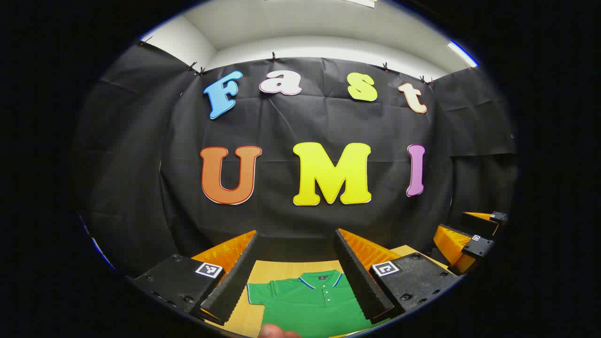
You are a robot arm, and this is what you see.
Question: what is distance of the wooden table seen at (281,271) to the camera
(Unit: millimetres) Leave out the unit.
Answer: 500

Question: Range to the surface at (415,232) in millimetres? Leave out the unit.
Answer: 606

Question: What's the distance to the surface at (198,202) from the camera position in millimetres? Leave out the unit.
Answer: 576

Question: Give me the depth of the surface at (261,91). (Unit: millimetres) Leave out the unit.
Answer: 663

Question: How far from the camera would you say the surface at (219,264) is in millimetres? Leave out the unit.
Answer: 74

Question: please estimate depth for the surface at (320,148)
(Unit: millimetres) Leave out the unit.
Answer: 609

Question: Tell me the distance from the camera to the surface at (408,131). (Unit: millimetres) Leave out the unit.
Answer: 614

